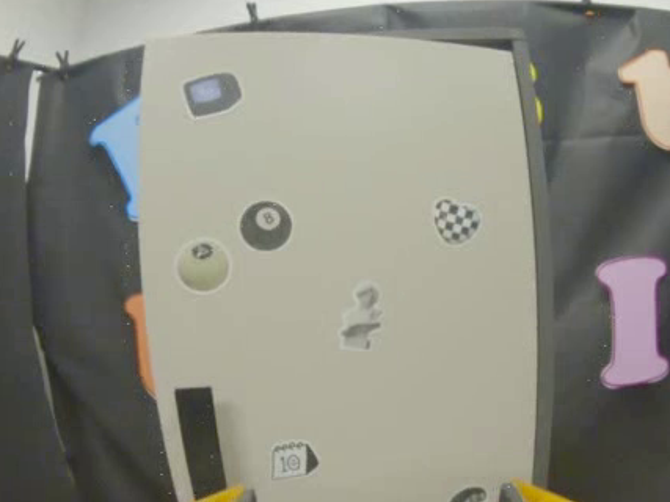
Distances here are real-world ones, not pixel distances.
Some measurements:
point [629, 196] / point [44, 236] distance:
53.3 inches.
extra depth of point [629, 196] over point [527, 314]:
19.5 inches.
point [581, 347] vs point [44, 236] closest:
Point [581, 347].
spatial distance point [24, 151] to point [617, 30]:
58.6 inches.
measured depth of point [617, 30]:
38.7 inches.
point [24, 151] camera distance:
44.8 inches.
